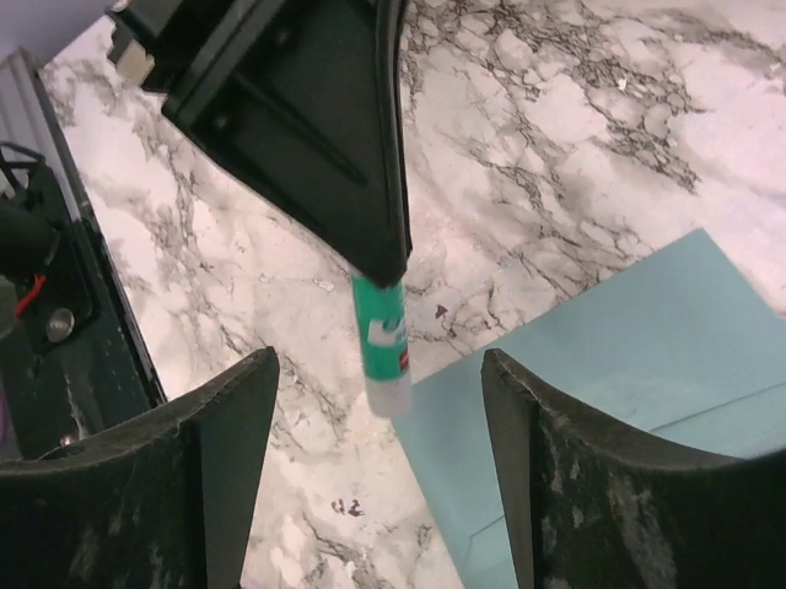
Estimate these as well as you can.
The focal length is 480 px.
Of the small white cap at [388, 398] and the green-and-white glue stick at [377, 306], which is nearer to your fingertips?

Between the small white cap at [388, 398] and the green-and-white glue stick at [377, 306], my fingertips are closest to the green-and-white glue stick.

